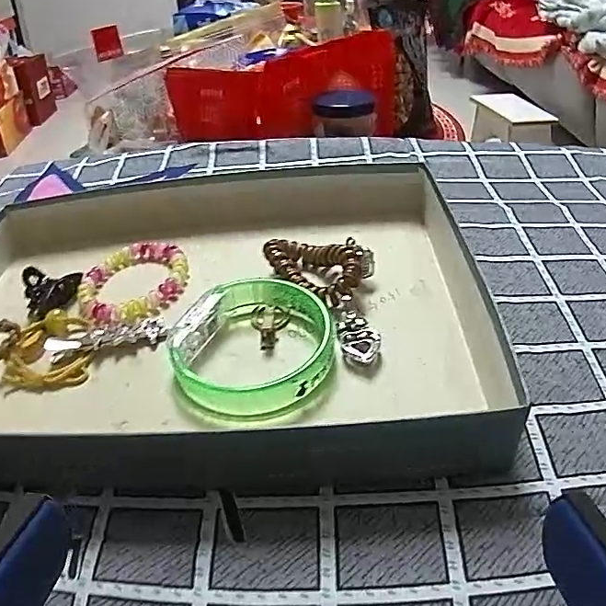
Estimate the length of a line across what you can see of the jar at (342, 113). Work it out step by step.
True span ≈ 8.5 cm
Endpoints: (313, 115), (376, 112)
Apparent span = √((376 - 313)² + (115 - 112)²) = 63 px
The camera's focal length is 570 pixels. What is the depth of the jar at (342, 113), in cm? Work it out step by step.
Distance from the camera = focal length × true span / apparent span = 570 × 8.5 / 63 = 76.9 cm
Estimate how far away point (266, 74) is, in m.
0.69
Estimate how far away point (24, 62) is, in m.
2.37
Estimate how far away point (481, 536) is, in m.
0.18
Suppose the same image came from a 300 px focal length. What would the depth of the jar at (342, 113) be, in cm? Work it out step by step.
Distance from the camera = focal length × true span / apparent span = 300 × 8.5 / 63 = 40.5 cm
